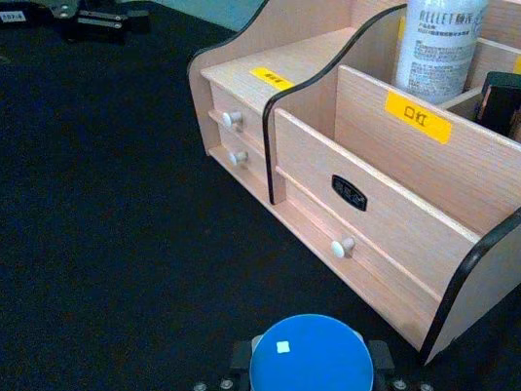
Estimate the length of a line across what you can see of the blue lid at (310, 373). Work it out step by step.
Actual size ≈ 4.5 cm
Edge pixels: (250, 373), (372, 373)
Size in pixels = 372 - 250 = 122 px
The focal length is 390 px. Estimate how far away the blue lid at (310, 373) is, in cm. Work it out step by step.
Distance from the camera = focal length * actual size / size in pixels = 390 * 4.5 / 122 = 14.4 cm
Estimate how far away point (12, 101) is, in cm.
47.9
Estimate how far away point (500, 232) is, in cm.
16.2
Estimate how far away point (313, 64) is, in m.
0.33
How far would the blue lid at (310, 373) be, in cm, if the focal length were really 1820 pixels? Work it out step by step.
Distance from the camera = focal length * actual size / size in pixels = 1820 * 4.5 / 122 = 67.1 cm
